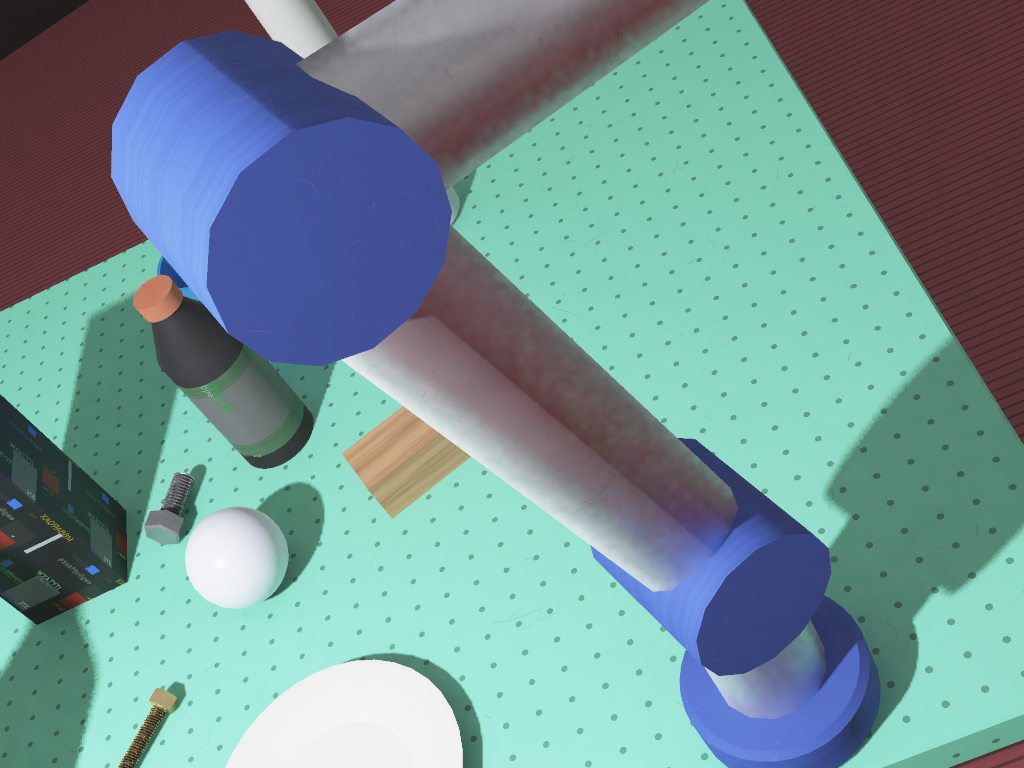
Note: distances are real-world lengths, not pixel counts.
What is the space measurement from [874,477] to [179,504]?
49.2cm

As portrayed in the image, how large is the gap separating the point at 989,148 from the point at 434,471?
1144mm

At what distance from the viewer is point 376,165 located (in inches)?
14.52

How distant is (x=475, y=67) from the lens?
15.82 inches

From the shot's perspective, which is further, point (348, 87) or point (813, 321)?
point (813, 321)

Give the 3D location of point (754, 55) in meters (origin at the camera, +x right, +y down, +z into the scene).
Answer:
(0.190, -0.257, 1.054)

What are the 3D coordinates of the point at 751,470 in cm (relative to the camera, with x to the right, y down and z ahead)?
(14.4, 5.2, 80.9)

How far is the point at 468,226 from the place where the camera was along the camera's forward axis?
1.064 m

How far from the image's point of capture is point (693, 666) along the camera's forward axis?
0.702 meters

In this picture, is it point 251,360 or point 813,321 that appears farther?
point 251,360

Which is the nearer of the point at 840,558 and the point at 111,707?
the point at 840,558

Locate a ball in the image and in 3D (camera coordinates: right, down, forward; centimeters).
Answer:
[236,557], at (-17.5, 11.0, 85.7)

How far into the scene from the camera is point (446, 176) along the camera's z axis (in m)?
0.411

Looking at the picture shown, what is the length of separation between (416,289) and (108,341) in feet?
2.731

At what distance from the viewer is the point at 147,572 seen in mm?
964

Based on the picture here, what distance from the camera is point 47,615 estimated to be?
0.971 metres

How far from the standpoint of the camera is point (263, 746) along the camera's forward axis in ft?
2.662

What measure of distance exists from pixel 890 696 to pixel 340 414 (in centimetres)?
45.8
